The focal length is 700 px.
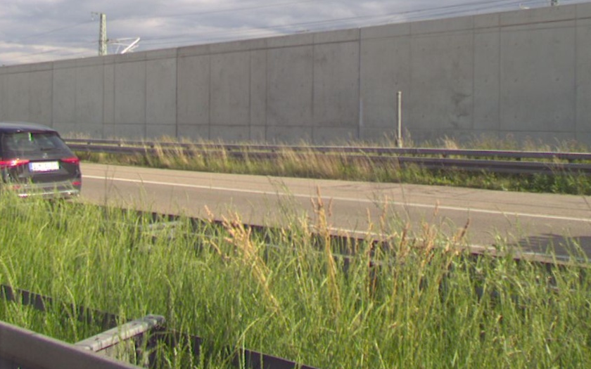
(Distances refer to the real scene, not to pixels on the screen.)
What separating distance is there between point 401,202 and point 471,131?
1175 centimetres

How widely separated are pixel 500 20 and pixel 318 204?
1379 cm

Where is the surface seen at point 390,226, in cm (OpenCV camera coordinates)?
(139, 60, 1087)

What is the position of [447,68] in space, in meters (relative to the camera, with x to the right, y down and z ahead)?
(5.41, -4.05, 25.57)

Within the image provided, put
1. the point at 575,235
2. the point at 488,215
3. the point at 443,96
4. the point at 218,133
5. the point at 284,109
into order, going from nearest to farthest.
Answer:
the point at 575,235
the point at 488,215
the point at 443,96
the point at 284,109
the point at 218,133

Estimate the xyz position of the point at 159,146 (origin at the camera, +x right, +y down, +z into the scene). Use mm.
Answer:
(-1715, -458, 8720)

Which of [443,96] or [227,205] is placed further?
[443,96]

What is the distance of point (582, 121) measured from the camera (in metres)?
23.2

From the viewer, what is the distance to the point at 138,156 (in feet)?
28.2

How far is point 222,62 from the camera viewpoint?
3141 cm

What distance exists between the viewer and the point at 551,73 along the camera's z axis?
2366cm

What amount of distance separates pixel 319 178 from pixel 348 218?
9.78 metres

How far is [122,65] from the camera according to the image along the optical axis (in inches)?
1390

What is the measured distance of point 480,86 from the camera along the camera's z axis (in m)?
24.9

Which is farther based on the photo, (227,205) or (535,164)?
(535,164)

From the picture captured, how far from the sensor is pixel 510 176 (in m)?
18.7

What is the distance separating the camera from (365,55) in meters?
27.4

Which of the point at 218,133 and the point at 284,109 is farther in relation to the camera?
the point at 218,133

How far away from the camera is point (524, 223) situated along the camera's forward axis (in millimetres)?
11394

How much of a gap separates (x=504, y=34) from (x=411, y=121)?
14.6 ft

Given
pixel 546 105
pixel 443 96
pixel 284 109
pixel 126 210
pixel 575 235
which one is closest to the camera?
pixel 126 210

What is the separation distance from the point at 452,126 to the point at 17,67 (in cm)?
2734

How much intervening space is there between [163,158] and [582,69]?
18177 millimetres
